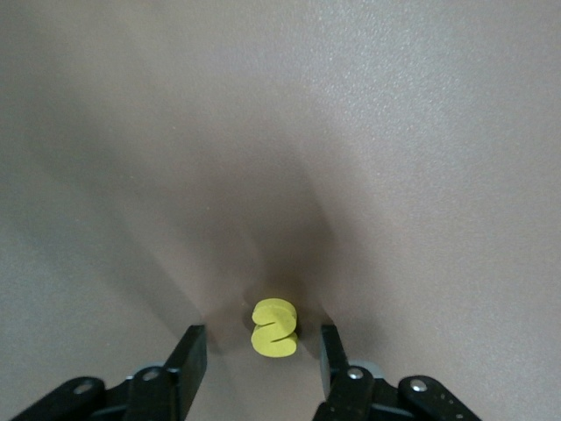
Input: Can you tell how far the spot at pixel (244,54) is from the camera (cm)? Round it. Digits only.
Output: 13
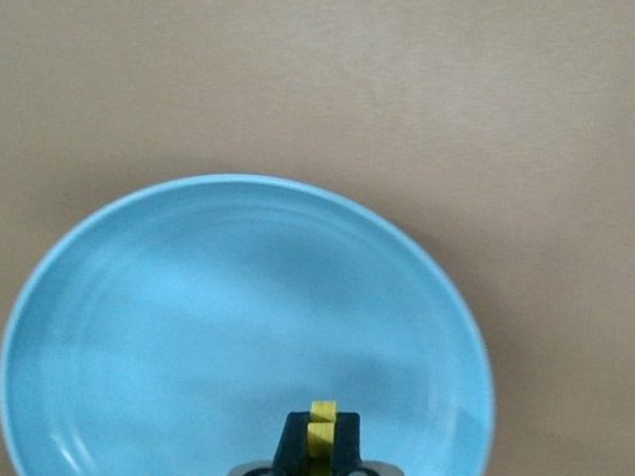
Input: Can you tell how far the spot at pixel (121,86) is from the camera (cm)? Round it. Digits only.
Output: 21
